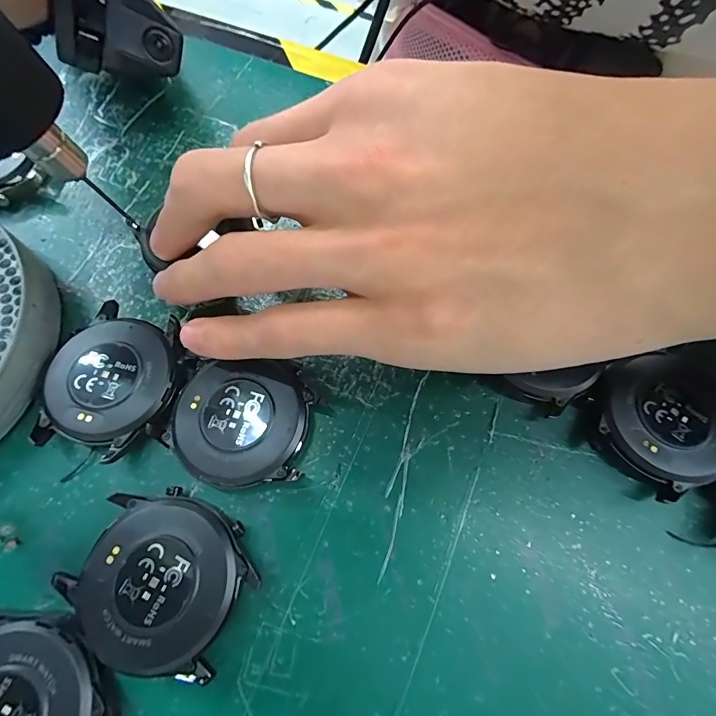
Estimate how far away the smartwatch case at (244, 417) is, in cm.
13.3
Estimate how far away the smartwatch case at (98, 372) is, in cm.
13.7
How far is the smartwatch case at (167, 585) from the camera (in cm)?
11.6
